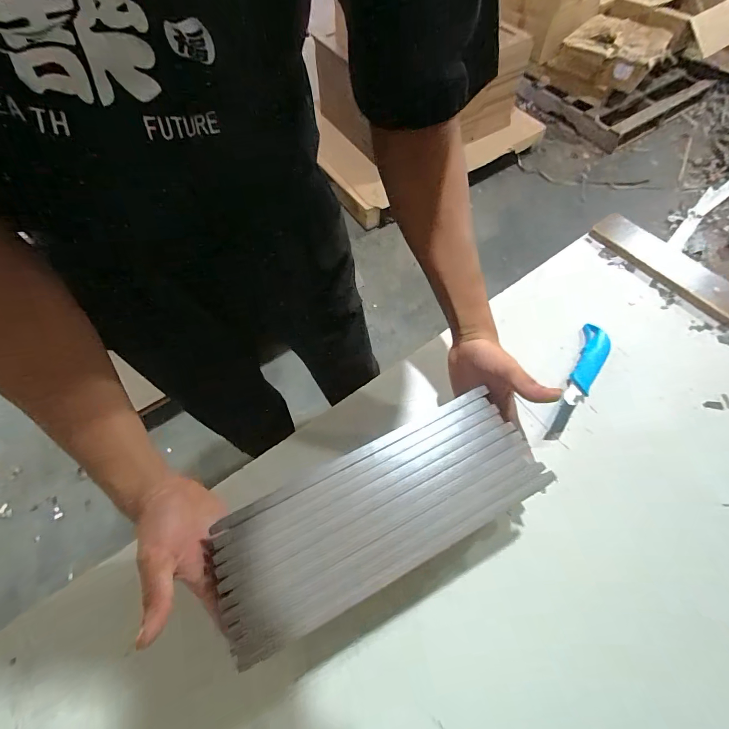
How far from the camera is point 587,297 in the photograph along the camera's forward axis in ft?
2.10

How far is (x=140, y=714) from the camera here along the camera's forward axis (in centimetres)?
38.7

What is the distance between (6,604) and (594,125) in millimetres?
3375

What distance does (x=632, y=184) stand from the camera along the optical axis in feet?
7.00

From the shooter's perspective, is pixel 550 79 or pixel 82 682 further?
pixel 550 79

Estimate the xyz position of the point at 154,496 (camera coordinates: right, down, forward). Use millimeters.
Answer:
(-200, 126, 341)

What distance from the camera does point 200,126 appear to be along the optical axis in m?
0.28

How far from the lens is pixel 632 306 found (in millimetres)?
598

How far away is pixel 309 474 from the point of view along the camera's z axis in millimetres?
506

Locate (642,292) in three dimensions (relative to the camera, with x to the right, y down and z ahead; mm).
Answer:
(473, -123, 609)

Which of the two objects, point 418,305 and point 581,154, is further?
point 581,154

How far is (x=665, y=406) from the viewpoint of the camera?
514 millimetres

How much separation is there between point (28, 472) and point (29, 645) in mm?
1195

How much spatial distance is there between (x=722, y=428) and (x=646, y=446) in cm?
11.3

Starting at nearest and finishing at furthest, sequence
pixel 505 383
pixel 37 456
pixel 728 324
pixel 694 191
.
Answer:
1. pixel 505 383
2. pixel 728 324
3. pixel 37 456
4. pixel 694 191

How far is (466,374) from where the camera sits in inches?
17.07

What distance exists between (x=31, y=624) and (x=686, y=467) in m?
0.82

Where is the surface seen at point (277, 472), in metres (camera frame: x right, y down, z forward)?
(-0.122, 0.151, 0.500)

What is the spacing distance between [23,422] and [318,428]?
4.919 feet

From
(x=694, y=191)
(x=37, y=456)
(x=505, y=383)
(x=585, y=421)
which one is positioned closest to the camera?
(x=505, y=383)

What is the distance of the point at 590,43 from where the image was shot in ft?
6.53

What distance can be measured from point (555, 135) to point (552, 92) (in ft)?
0.92

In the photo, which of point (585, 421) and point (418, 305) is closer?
point (585, 421)
